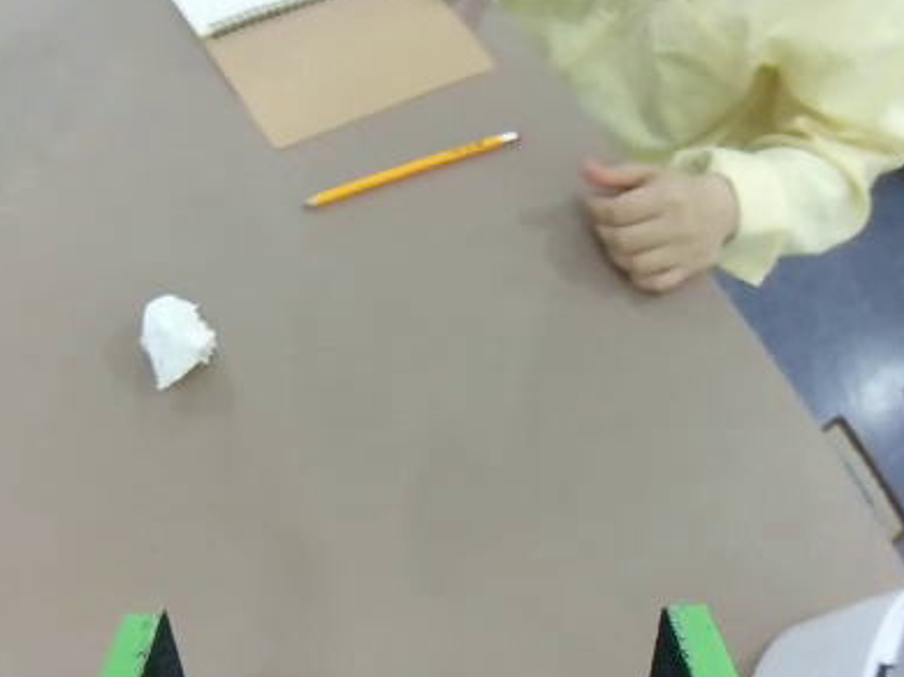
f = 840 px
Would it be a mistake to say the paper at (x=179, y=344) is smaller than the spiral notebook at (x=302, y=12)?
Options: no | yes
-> no
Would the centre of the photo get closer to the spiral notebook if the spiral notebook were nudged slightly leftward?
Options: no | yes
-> no
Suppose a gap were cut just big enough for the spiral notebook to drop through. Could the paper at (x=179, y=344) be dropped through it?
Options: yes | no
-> yes
